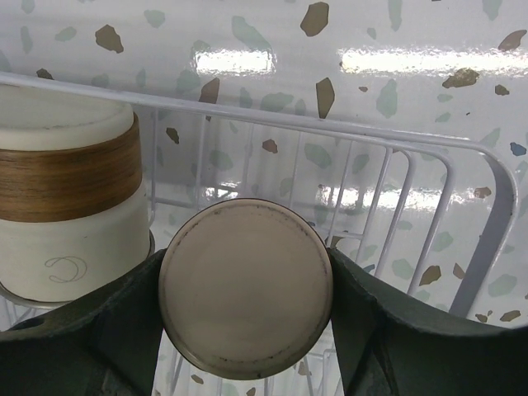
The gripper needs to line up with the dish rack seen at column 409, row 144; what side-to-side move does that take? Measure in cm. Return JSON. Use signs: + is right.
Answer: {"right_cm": 9.7}
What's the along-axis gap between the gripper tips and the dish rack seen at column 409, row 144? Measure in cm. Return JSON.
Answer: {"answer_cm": 7.9}
